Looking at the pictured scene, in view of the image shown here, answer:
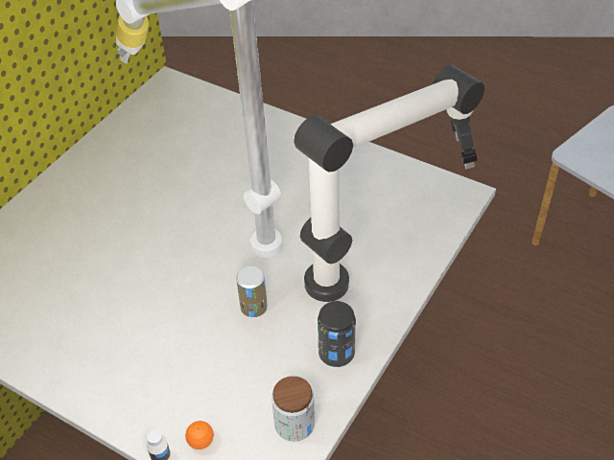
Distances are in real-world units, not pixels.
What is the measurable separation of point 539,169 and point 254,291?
200.5 cm

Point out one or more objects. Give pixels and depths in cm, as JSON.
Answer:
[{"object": "bottle", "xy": [157, 446], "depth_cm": 172.4}]

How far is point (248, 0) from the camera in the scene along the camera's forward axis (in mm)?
1629

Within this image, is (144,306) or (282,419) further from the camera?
(144,306)

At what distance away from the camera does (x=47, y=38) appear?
221.7 centimetres

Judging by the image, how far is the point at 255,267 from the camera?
1.977 m

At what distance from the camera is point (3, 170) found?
225.5 centimetres

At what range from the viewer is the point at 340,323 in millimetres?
1829

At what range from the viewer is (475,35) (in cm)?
423.0

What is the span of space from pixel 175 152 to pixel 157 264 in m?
0.419

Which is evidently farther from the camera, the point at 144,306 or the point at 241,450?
the point at 144,306

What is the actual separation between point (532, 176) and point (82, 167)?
1.958m

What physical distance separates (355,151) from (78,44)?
2.709ft

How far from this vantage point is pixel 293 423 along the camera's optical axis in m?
1.743

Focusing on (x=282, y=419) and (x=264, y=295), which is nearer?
(x=282, y=419)

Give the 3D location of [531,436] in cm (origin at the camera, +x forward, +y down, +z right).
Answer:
(274.0, 67.0, 72.9)

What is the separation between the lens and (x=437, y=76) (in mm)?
1979

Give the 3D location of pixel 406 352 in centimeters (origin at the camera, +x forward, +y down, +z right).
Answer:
(297.2, 43.0, 34.9)
